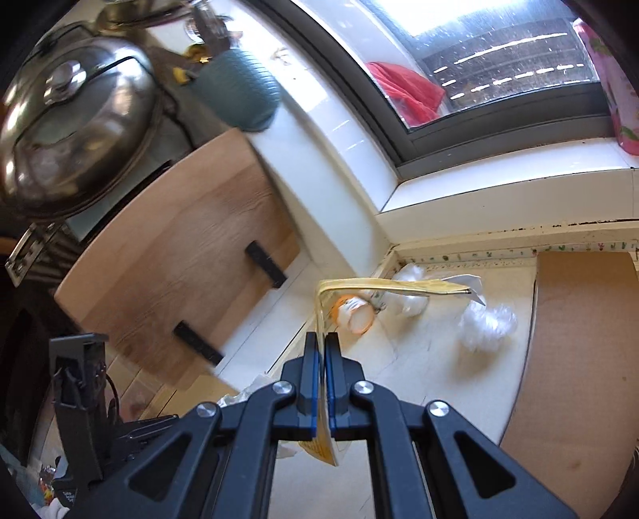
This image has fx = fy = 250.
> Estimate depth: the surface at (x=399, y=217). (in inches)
15.1 inches
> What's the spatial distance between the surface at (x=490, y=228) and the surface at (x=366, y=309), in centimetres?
22.7 centimetres
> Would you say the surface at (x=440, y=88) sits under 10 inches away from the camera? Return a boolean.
False
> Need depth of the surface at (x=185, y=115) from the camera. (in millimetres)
263 millimetres
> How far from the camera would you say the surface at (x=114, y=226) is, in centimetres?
18.1 centimetres
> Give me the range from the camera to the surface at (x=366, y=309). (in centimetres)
37.2 centimetres
